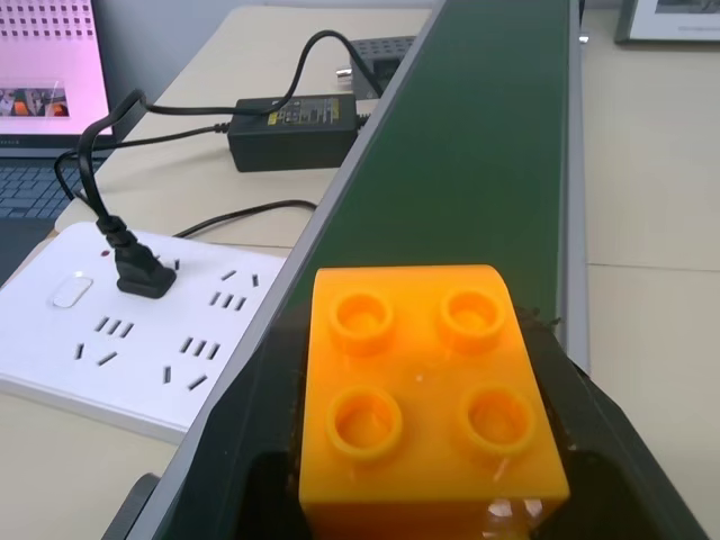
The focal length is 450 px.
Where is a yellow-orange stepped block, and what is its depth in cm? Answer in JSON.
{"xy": [429, 443], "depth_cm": 5.8}
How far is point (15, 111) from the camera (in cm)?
77.8
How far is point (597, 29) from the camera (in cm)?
47.2
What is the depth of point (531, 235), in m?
0.162
